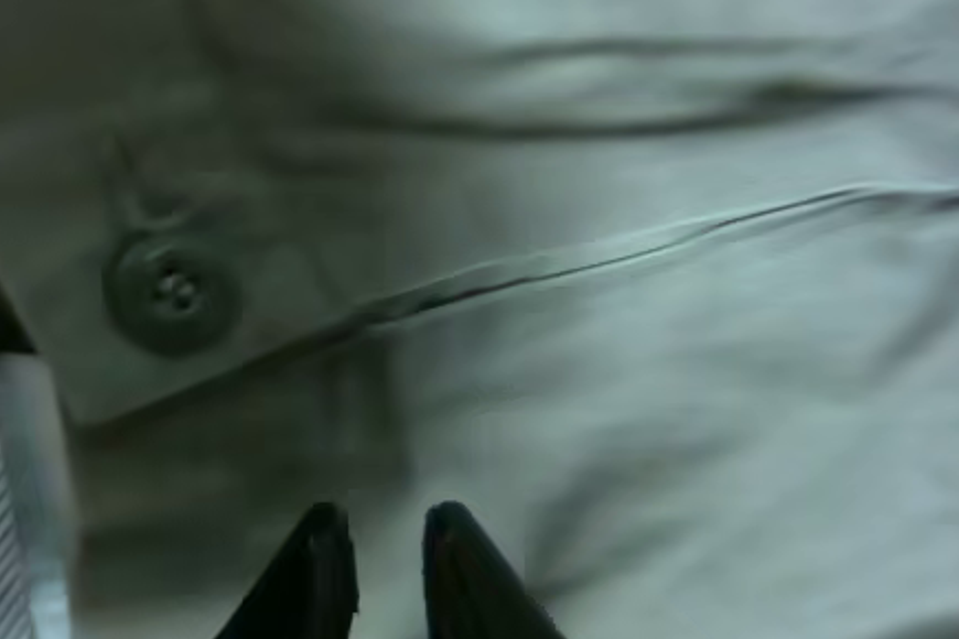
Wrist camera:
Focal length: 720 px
Query: What forward advance puts the fingertips level with the cloth at <616, 153>?
Result: 4.9 cm
Query: How far do I need to slide sideways to line up with the cloth at <616, 153>?
Result: 4.0 cm to the right
Query: What is the up/down distance the TCP must travel in the tool frame to align with the cloth at <616, 153>?
Result: 3.9 cm up
